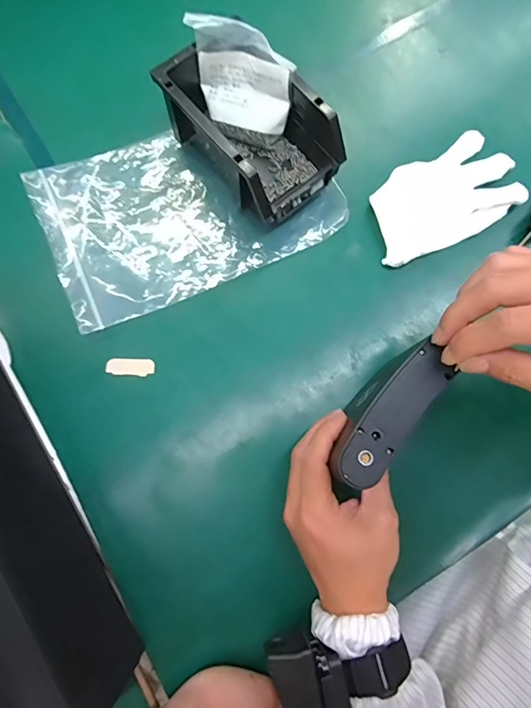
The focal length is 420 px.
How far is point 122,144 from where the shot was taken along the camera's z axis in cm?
42.8

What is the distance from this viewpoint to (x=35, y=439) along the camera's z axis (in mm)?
355

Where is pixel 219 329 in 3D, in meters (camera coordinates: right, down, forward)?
(-0.042, -0.022, 0.384)

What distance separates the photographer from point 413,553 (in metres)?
0.349

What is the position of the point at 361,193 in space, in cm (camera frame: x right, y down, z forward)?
(9.5, -15.9, 41.5)

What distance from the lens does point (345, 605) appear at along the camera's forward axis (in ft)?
0.952

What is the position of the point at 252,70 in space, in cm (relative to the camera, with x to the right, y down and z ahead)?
(-1.2, -25.6, 37.7)

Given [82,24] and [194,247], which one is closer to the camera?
[194,247]

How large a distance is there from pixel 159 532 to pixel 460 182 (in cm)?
43.0

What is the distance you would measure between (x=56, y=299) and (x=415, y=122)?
0.417m

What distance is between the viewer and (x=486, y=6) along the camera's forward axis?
482 millimetres

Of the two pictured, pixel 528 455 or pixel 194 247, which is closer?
pixel 528 455

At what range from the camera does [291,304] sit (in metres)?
0.392

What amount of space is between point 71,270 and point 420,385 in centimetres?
31.4

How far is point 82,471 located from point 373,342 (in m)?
0.280

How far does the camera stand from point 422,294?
1.312ft

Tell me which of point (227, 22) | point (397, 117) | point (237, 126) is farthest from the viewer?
point (397, 117)

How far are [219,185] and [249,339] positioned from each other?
16.5 cm

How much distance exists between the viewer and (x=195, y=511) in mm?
362

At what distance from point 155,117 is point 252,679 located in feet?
1.689

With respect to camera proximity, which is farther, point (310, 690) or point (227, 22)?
point (227, 22)

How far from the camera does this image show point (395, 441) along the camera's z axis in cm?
26.7

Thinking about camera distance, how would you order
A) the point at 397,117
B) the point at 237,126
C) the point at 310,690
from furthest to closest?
the point at 397,117
the point at 237,126
the point at 310,690
